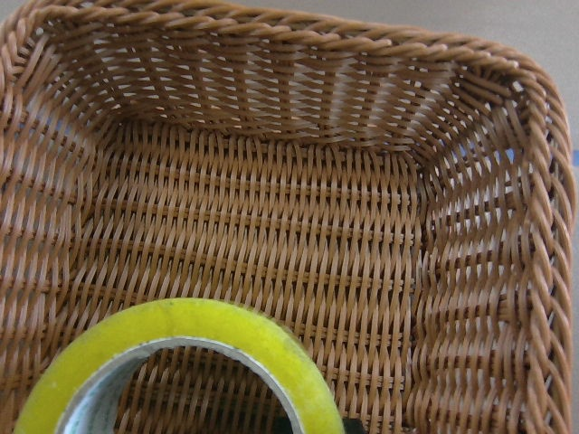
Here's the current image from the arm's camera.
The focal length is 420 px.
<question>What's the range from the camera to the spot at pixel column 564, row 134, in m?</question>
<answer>0.168</answer>
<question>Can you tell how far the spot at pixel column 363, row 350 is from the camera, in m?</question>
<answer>0.203</answer>
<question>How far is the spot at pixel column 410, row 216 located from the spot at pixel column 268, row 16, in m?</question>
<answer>0.121</answer>
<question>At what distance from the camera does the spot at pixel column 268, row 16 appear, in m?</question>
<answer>0.182</answer>
